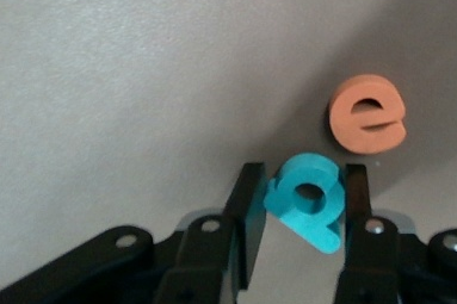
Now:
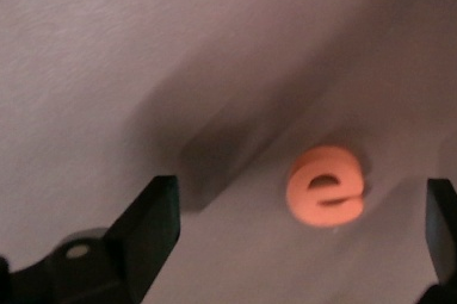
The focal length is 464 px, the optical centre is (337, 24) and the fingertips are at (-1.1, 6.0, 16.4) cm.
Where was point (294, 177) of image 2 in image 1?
[335, 103]
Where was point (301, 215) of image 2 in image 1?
[346, 140]
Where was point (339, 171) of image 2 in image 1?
[379, 95]
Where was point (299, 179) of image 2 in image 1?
[341, 105]
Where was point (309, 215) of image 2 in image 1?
[355, 139]
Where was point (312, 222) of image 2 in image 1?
[356, 147]
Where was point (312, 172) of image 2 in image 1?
[352, 97]
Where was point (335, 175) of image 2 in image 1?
[376, 99]
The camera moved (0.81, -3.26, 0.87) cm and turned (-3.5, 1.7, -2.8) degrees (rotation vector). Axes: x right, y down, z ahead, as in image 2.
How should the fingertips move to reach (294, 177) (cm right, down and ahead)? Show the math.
Same point in image 1: (335, 103)
Lens distortion: small
With the camera's turn undone = (335, 103) rotated by (3.5, -1.7, 2.8) degrees = (318, 74)
Disparity in y = 74 - 177 = -103 px
Pixels from centre = 74 - 24 = 50 px
Depth = (focal length * move down - pixels from centre * move ahead) / disparity = (464 * (-3.26) - 50 * 0.87) / (-103) = (-1512.64 - 43.5) / (-103) = -1556.14 / (-103) = 15.1 cm
Right of the camera = (x - centre x) * depth / focal length = (294 - 337) * 15.1 / 464 = -1.4 cm
Down from the camera = (y - centre y) * depth / focal length = (177 - 24) * 15.1 / 464 = 5.0 cm
From the fingertips = (right, down, depth) - fingertips = (-1.4, 5.0, 15.1) - (-1.1, 6.0, 16.4) = (-0.3, -1.0, -1.3) cm
Would the fingertips close on that exact spot? maybe
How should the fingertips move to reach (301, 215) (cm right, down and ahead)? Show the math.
Same point in image 1: (346, 140)
Lens distortion: small
With the camera's turn undone = (346, 140) rotated by (3.5, -1.7, 2.8) degrees = (327, 110)
Disparity in y = 110 - 215 = -105 px
Pixels from centre = 110 - 24 = 86 px
Depth = (focal length * move down - pixels from centre * move ahead) / disparity = (464 * (-3.26) - 86 * 0.87) / (-105) = (-1512.64 - 74.82) / (-105) = -1587.46 / (-105) = 15.1 cm
Right of the camera = (x - centre x) * depth / focal length = (301 - 337) * 15.1 / 464 = -1.2 cm
Down from the camera = (y - centre y) * depth / focal length = (215 - 24) * 15.1 / 464 = 6.2 cm
From the fingertips = (right, down, depth) - fingertips = (-1.2, 6.2, 15.1) - (-1.1, 6.0, 16.4) = (-0.1, 0.2, -1.3) cm
Would the fingertips close on that exact spot? yes
